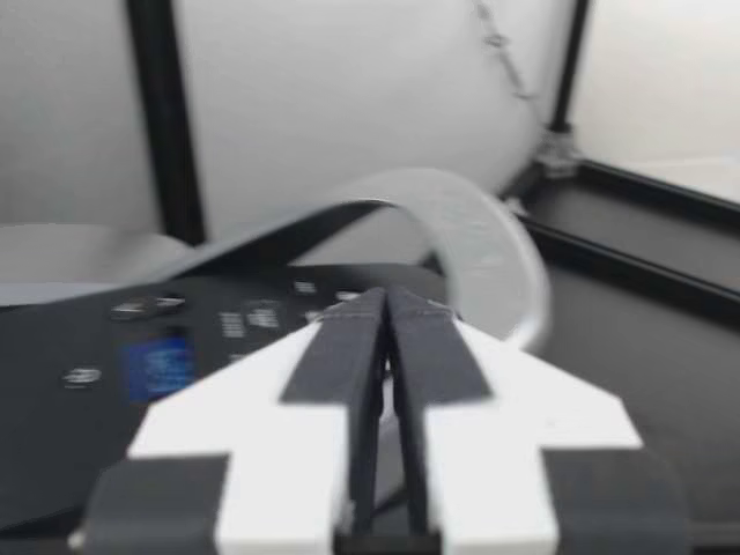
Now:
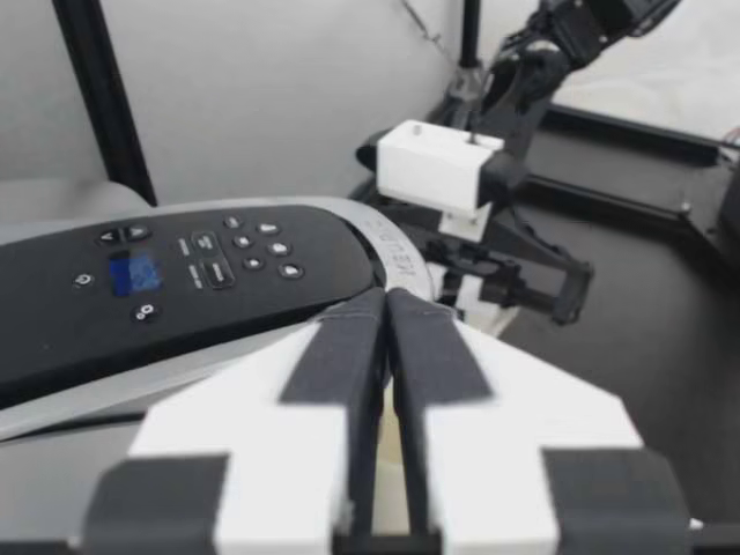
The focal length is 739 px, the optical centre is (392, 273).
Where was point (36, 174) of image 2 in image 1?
[75, 214]
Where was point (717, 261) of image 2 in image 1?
out of view
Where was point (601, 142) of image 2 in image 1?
[709, 226]
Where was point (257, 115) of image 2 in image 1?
[332, 165]
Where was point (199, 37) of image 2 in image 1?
[280, 71]
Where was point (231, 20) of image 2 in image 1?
[318, 55]
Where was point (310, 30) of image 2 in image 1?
[400, 75]
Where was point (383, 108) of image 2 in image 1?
[465, 168]
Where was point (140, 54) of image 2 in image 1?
[212, 85]
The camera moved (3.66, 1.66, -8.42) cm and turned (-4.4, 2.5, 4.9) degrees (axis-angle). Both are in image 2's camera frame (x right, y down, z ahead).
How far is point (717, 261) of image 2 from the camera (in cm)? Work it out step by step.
Match in image 1: out of view, so can't triangulate
Estimated depth ≈ 62.9 cm
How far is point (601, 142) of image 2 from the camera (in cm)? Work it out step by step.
Match in image 1: (709, 226)
Lens distortion: small
Corrected for the turn = (709, 226) rotated by (4.4, -2.5, -4.9) degrees = (667, 145)
Disparity in x = 667 - 601 = 66 px
Pixels from centre = 667 - 392 = 275 px
Depth = (focal length × move right - pixels from centre × move ahead) / disparity = (739 × 3.66 - 275 × (-8.42)) / 66 = (2704.74 - (-2315.5)) / 66 = 5020.24 / 66 = 76.1 cm
